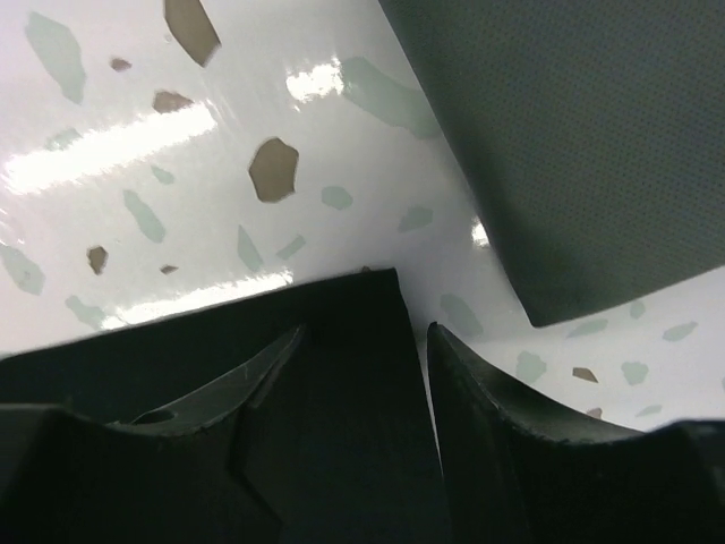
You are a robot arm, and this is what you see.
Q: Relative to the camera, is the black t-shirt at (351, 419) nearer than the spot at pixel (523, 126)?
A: Nope
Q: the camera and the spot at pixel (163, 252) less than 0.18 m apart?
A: Yep
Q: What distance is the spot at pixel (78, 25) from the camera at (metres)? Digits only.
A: 0.114
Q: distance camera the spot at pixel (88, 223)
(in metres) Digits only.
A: 0.138
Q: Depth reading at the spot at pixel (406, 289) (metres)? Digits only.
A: 0.144
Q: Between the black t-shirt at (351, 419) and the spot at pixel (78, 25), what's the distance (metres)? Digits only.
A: 0.146
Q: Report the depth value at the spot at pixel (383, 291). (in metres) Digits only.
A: 0.144
